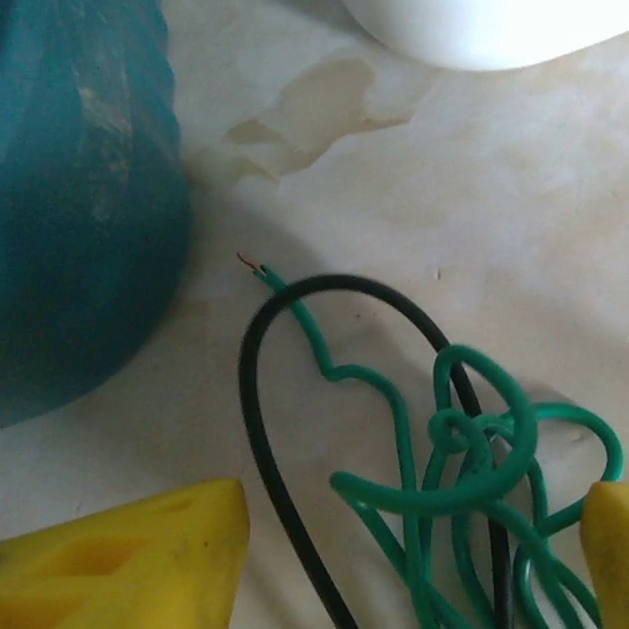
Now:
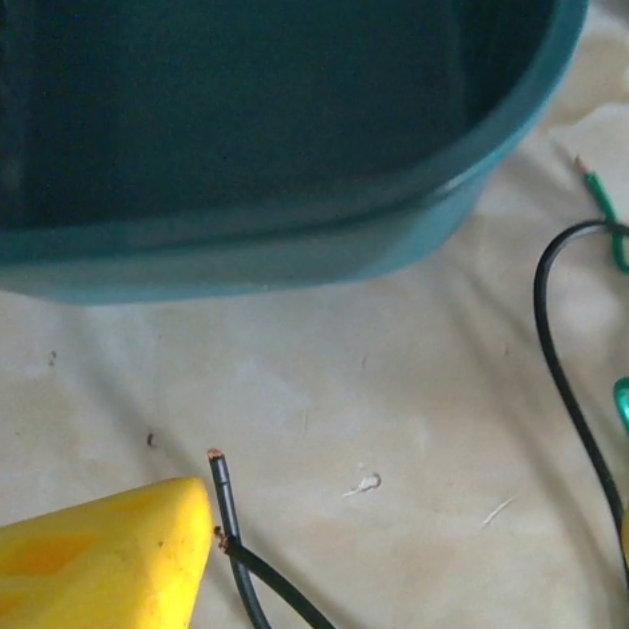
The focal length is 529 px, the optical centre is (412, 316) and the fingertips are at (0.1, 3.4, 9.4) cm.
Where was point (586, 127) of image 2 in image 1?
[324, 166]
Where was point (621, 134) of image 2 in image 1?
[366, 165]
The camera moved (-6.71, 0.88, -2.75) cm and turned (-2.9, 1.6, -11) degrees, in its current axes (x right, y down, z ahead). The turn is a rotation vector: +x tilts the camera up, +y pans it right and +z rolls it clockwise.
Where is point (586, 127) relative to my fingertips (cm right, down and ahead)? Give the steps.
Same point in image 1: (324, 166)
Lens distortion: small
Without the rotation = (324, 166) rotated by (2.9, -1.6, 11) degrees = (341, 120)
Parallax in x = 341 - 586 = -245 px
Pixels from centre = 341 - 412 = -71 px
Depth = (focal length * move right - pixels from centre * move ahead) / parallax = (529 * (-6.71) - (-71) * (-2.75)) / (-245) = (-3549.59 - 195.25) / (-245) = -3744.84 / (-245) = 15.3 cm
Right of the camera = (x - centre x) * depth / focal length = (586 - 412) * 15.3 / 529 = 5.0 cm
Down from the camera = (y - centre y) * depth / focal length = (127 - 316) * 15.3 / 529 = -5.5 cm
From the fingertips = (right, down, depth) - fingertips = (5.0, -5.5, 15.3) - (0.1, 3.4, 9.4) = (4.9, -8.9, 5.9) cm
Between the fingers? no
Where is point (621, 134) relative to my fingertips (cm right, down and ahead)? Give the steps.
Same point in image 1: (366, 165)
Lens distortion: small
Without the rotation = (366, 165) rotated by (2.9, -1.6, 11) degrees = (383, 128)
Parallax in x = 383 - 621 = -238 px
Pixels from centre = 383 - 412 = -29 px
Depth = (focal length * move right - pixels from centre * move ahead) / parallax = (529 * (-6.71) - (-29) * (-2.75)) / (-238) = (-3549.59 - 79.75) / (-238) = -3629.34 / (-238) = 15.2 cm
Right of the camera = (x - centre x) * depth / focal length = (621 - 412) * 15.2 / 529 = 6.0 cm
Down from the camera = (y - centre y) * depth / focal length = (134 - 316) * 15.2 / 529 = -5.2 cm
From the fingertips = (right, down, depth) - fingertips = (6.0, -5.2, 15.2) - (0.1, 3.4, 9.4) = (5.9, -8.6, 5.8) cm
Between the fingers? no
